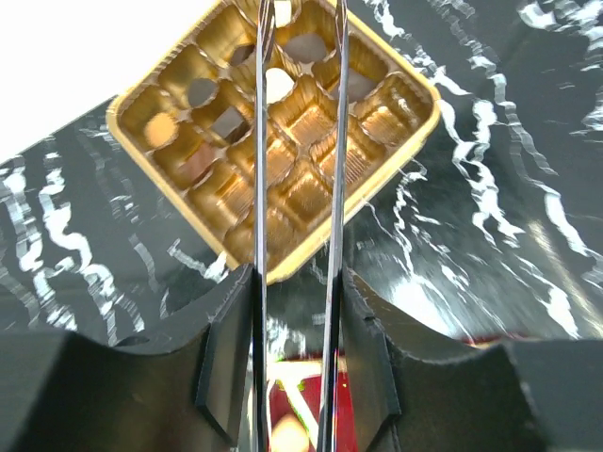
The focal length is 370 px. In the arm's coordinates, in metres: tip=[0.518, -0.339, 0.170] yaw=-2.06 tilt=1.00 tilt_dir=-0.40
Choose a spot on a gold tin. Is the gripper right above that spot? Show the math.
Gold tin: pixel (183, 122)
Where the gripper would land: (324, 277)
Offset right in the picture ~ -0.102 m
Offset up in the picture ~ 0.112 m
Picture right, in the arm's axes = (cos(yaw), sin(yaw)) = (cos(-2.06), sin(-2.06)) = (-0.470, -0.883)
Picture up, in the arm's axes = (-sin(yaw), cos(yaw)) = (0.883, -0.470)
Move = offset right * picture right + offset up * picture up = -0.102 * (-0.470, -0.883) + 0.112 * (0.883, -0.470) = (0.147, 0.037) m
Target = tip + move = (0.518, -0.339) + (0.147, 0.037) = (0.665, -0.302) m
Distance to move = sqrt(0.147**2 + 0.037**2) = 0.152 m
Lined up (within 0.02 m)? 0.152 >= 0.02, so no
